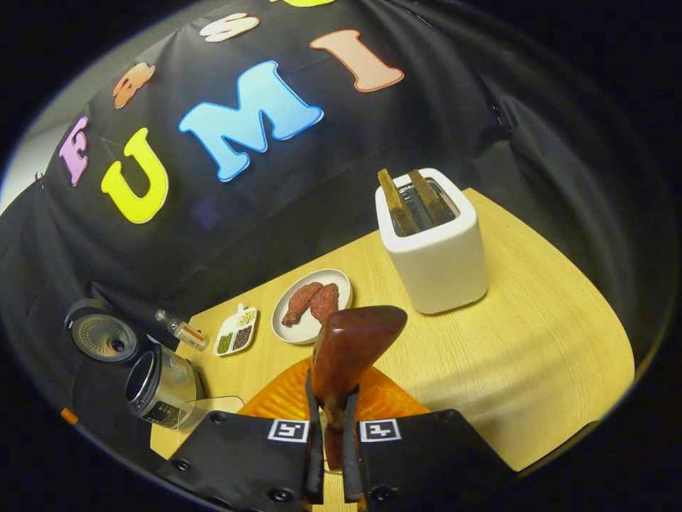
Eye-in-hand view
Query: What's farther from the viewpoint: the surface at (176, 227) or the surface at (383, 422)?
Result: That would be the surface at (176, 227).
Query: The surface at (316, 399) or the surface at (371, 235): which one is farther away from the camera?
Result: The surface at (371, 235), it's more distant.
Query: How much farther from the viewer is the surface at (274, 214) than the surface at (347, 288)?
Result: Around 17.8 centimetres deeper.
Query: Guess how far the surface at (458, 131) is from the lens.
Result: Maybe 53.2 centimetres.
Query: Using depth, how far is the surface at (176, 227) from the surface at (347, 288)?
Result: It comes to 59.8 centimetres.
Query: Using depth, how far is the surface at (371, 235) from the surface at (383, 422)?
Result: Best guess: 55.6 centimetres.
